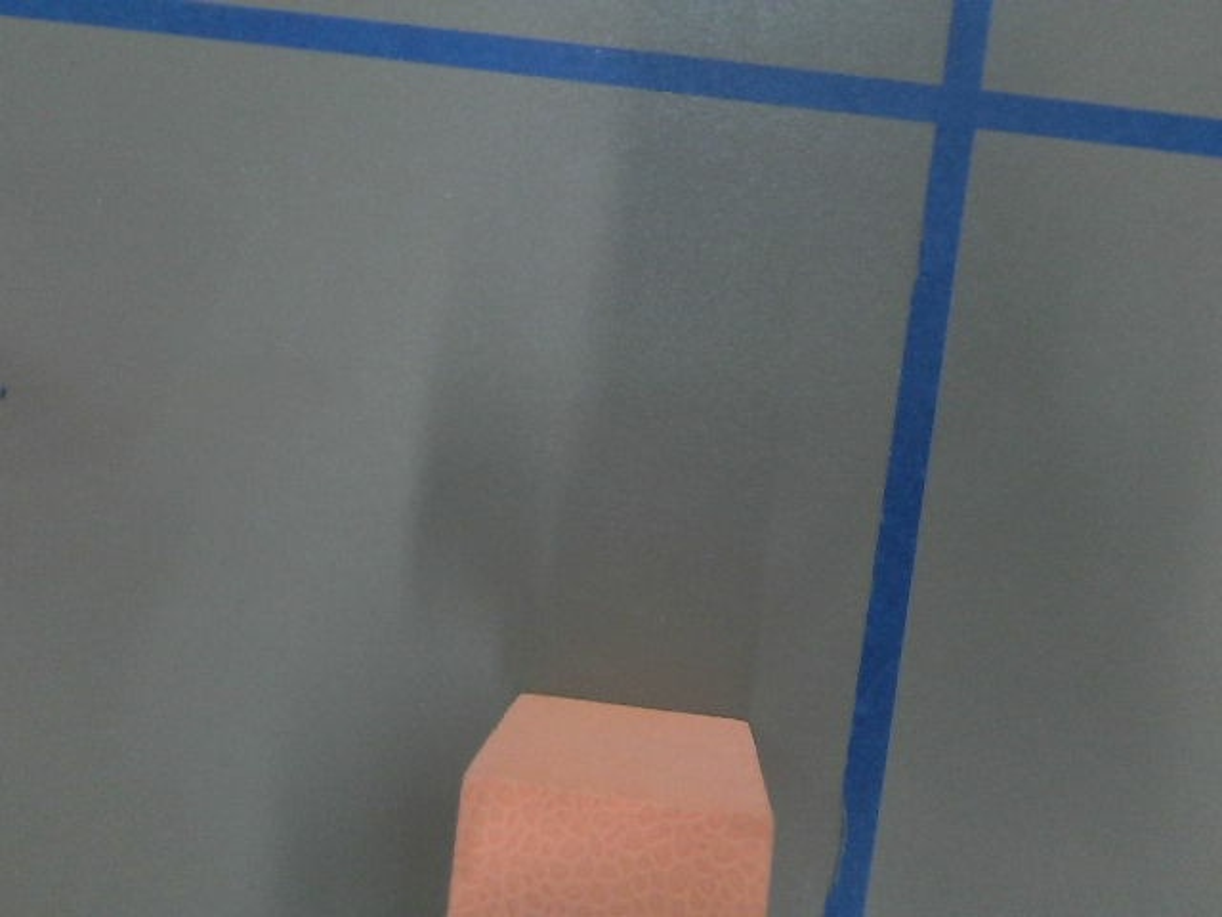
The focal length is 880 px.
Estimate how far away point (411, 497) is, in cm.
23.9
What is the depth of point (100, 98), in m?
0.246
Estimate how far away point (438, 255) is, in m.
0.240
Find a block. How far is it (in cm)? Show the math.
Position in the image: (600, 810)
Edges: (461, 805), (768, 805)
Apparent size = 768 − 461 = 307 px
Actual size ≈ 6.0 cm
Depth = focal length × actual size ÷ apparent size = 880 × 6.0 ÷ 307 = 17.2 cm
